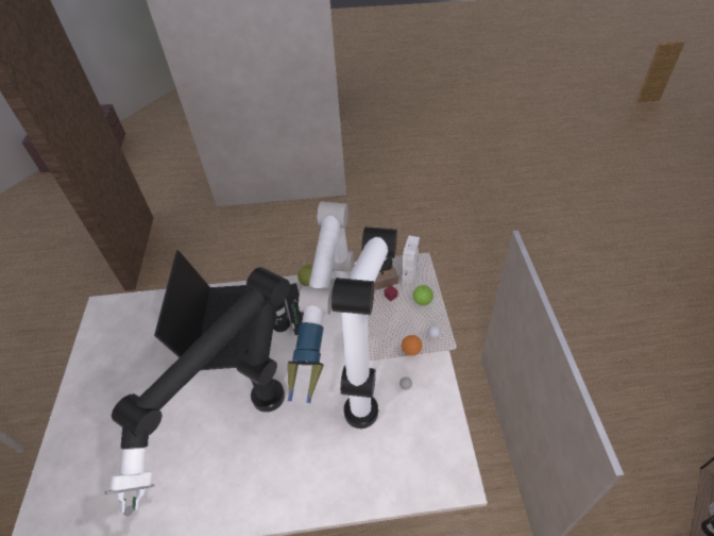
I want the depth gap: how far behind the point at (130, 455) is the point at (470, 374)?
by 1.24 m

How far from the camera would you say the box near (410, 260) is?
It's about 1.72 m away.

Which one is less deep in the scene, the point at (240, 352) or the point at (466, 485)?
The point at (466, 485), I think.

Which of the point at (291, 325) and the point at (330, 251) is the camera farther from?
That would be the point at (291, 325).

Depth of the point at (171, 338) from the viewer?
Close to 1.54 m.

